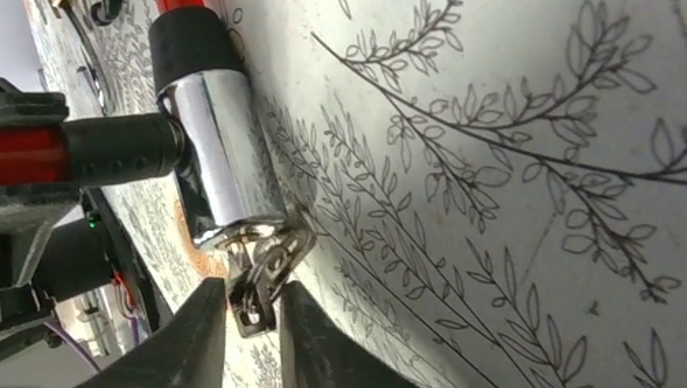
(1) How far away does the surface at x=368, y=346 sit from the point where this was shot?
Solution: Looks like 14.5 centimetres.
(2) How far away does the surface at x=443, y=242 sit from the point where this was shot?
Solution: Looks like 10.7 centimetres.
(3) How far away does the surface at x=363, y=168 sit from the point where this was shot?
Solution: Looks like 12.1 centimetres.
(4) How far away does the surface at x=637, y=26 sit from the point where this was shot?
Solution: Looks like 6.7 centimetres.
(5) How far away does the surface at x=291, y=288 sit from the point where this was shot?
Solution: Looks like 13.1 centimetres.
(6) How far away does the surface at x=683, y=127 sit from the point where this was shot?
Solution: Looks like 6.6 centimetres.
